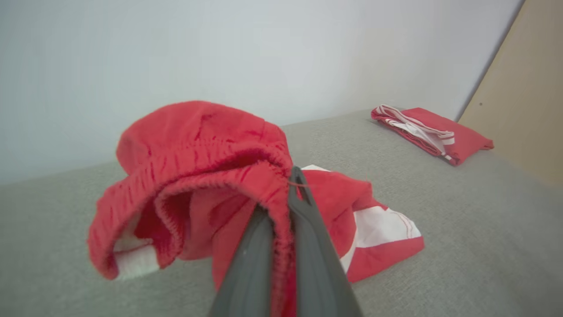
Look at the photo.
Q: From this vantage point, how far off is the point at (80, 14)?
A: 31.9 cm.
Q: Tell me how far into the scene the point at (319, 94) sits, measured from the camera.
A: 63.9 cm.
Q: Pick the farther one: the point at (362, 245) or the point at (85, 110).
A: The point at (85, 110).
